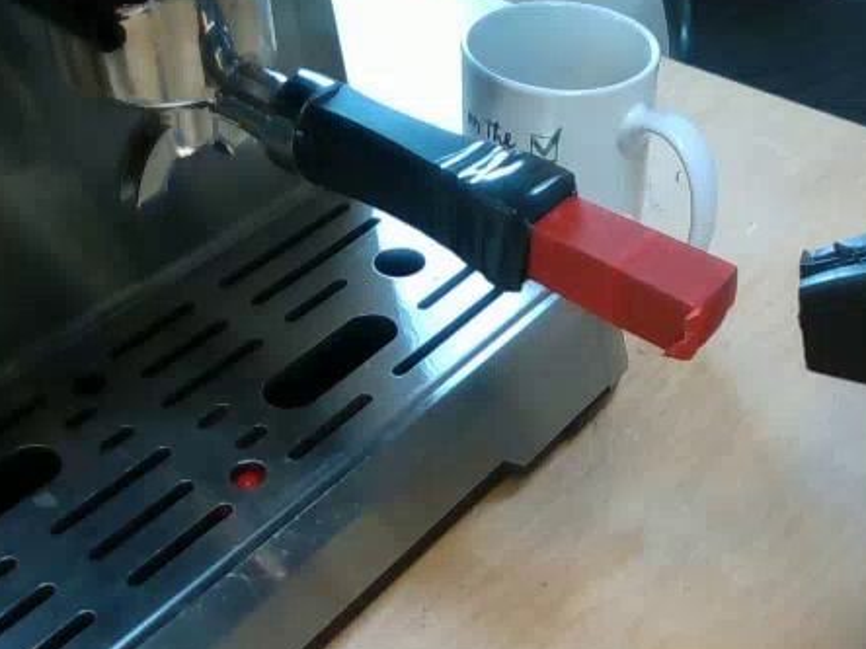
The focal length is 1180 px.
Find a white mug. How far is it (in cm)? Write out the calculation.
Pixel: (560, 75)
Endpoints: (465, 37), (715, 161)
Size in the image = sqrt((715 - 465)^2 + (161 - 37)^2) = 279 px
True size: about 11.6 cm
Depth = focal length * true size / size in the image = 1180 * 11.6 / 279 = 49.1 cm
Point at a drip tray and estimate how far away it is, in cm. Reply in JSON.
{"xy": [209, 468], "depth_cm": 35.4}
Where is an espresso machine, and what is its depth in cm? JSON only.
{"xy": [223, 382], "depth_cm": 38.2}
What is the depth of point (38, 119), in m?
0.352
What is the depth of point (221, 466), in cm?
35.5
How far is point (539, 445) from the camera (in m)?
0.422
